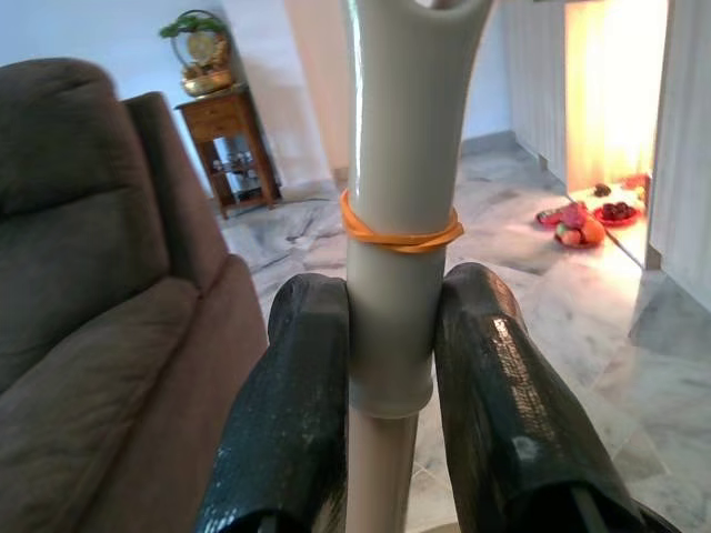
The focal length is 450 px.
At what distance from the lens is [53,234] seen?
2.548 ft

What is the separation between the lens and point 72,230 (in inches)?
30.56

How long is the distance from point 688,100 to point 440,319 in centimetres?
130.4

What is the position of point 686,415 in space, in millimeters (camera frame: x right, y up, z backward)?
(658, -306, -911)

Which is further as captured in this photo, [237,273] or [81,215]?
[237,273]

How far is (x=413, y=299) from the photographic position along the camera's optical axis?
0.283ft

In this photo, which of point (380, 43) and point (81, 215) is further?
point (81, 215)

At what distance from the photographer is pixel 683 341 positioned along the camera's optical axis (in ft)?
3.58

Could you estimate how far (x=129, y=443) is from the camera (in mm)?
535

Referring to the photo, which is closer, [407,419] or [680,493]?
[407,419]

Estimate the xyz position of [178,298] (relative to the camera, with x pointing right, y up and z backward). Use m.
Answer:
(-0.323, -0.059, -0.798)

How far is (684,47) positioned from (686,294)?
2.067 ft

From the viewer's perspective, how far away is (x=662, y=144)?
1.20 meters

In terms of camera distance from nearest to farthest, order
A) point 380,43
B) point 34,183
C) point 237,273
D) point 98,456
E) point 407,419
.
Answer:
point 380,43 < point 407,419 < point 98,456 < point 34,183 < point 237,273

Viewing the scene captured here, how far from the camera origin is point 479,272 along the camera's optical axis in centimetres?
9.3

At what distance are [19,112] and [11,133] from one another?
0.04 m

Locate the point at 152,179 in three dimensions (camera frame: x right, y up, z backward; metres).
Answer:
(-0.387, 0.159, -0.838)

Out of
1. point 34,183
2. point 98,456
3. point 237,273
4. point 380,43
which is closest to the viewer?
point 380,43

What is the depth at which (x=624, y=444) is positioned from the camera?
88.8cm

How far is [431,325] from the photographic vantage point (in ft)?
0.31

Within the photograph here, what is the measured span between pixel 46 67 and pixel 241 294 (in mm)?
533

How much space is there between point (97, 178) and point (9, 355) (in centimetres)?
35.5

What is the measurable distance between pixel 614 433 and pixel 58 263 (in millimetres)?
1104
